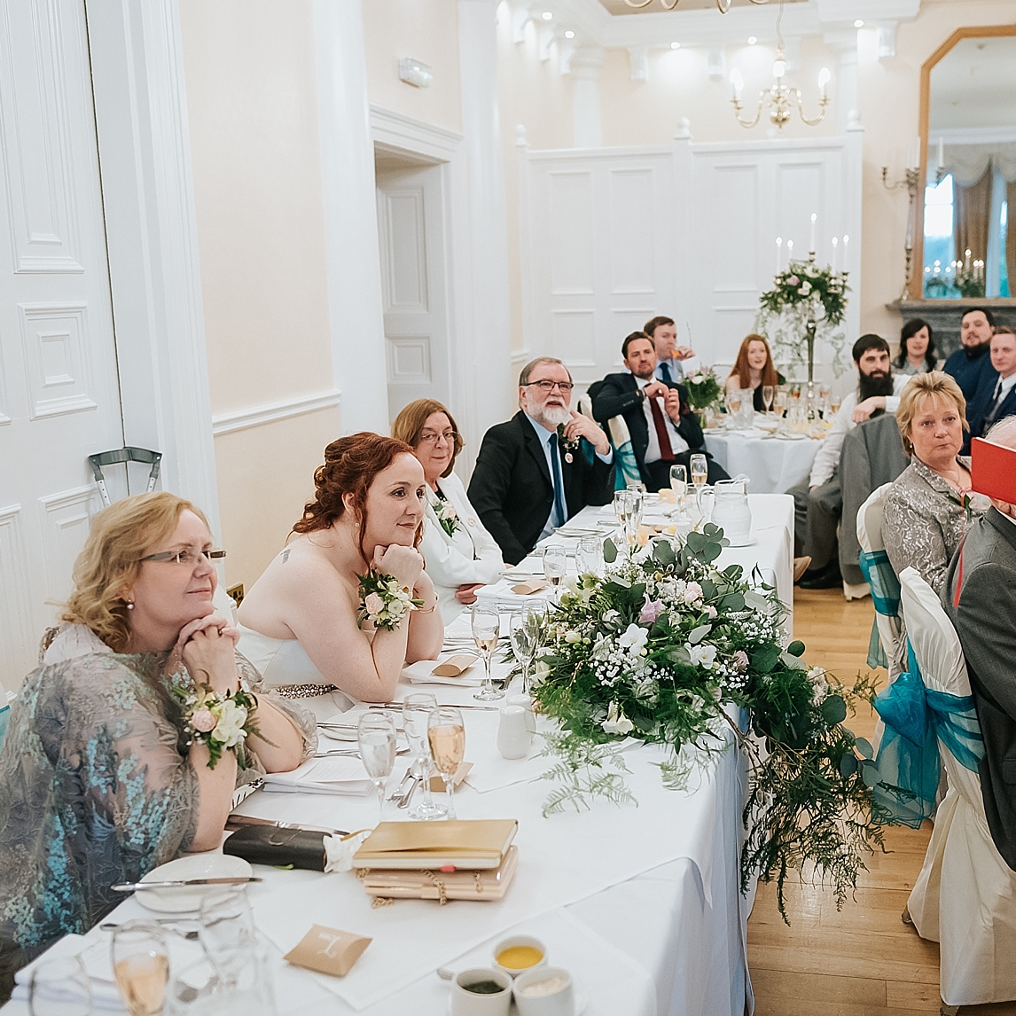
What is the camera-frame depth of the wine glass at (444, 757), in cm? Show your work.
Opposite edges: (446, 710), (446, 818)
Physical size parallel to the image plane ≈ 18.2 cm
Size in pixels = 818 − 710 = 108 px
Focal length ≈ 1140 px
Distance from the camera = focal length × physical size / size in pixels = 1140 × 18.2 / 108 = 192.1 cm
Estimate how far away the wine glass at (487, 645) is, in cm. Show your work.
Opposite edges: (487, 605), (488, 701)
Physical size parallel to the image plane ≈ 21.4 cm
Size in pixels = √((488 − 487)² + (701 − 605)²) = 96 px
Distance from the camera = focal length × physical size / size in pixels = 1140 × 21.4 / 96 = 254.1 cm
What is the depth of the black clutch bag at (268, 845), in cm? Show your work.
Opposite edges: (224, 840), (326, 851)
Physical size parallel to the image plane ≈ 15.7 cm
Size in pixels = √((326 − 224)² + (851 − 840)²) = 103 px
Distance from the camera = focal length × physical size / size in pixels = 1140 × 15.7 / 103 = 173.8 cm
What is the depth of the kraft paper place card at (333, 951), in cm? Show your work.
Opposite edges: (286, 959), (370, 940)
Physical size parallel to the image plane ≈ 11.1 cm
Size in pixels = √((370 − 286)² + (959 − 940)²) = 86 px
Distance from the camera = focal length × physical size / size in pixels = 1140 × 11.1 / 86 = 147.1 cm
